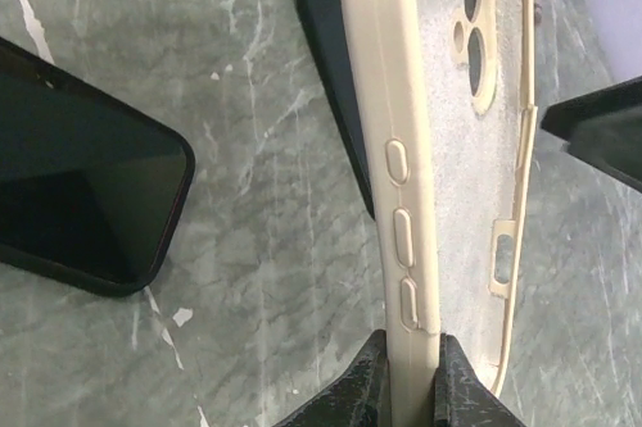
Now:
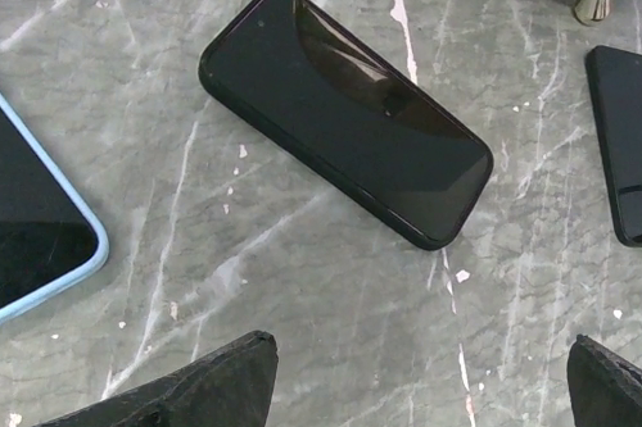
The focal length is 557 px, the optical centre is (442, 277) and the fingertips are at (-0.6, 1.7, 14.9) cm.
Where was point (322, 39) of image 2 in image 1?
out of view
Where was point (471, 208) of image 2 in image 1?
[176, 222]
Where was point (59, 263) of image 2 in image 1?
out of view
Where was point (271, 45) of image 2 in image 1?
out of view
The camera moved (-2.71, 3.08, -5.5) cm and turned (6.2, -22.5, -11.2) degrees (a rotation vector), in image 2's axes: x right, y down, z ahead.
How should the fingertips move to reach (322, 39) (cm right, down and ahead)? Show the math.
Same point in image 1: out of view, so can't triangulate
Depth by eye: about 28.5 cm
Right of the camera = (x - centre x) * depth / focal length = (322 - 442) * 28.5 / 557 = -6.1 cm
Down from the camera = (y - centre y) * depth / focal length = (39 - 277) * 28.5 / 557 = -12.2 cm
Offset = (right, down, depth) - fingertips = (-6.1, -12.2, 28.5) - (-0.6, 1.7, 14.9) = (-5.5, -13.9, 13.6) cm
Between the fingers? no
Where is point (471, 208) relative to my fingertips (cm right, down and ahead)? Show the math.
Same point in image 1: (176, 222)
Lens distortion: small
Corrected for the turn = (176, 222) rotated by (-6.2, 22.5, 11.2) degrees = (421, 260)
Parallax in y = 260 - 208 = 52 px
Pixels from centre = 260 - 277 = -17 px
Depth = (focal length * move down - pixels from centre * move ahead) / parallax = (557 * 3.08 - (-17) * (-5.5)) / 52 = (1715.56 - 93.5) / 52 = 1622.06 / 52 = 31.2 cm
Right of the camera = (x - centre x) * depth / focal length = (471 - 442) * 31.2 / 557 = 1.6 cm
Down from the camera = (y - centre y) * depth / focal length = (208 - 277) * 31.2 / 557 = -3.9 cm
Offset = (right, down, depth) - fingertips = (1.6, -3.9, 31.2) - (-0.6, 1.7, 14.9) = (2.2, -5.6, 16.3) cm
Between the fingers? no
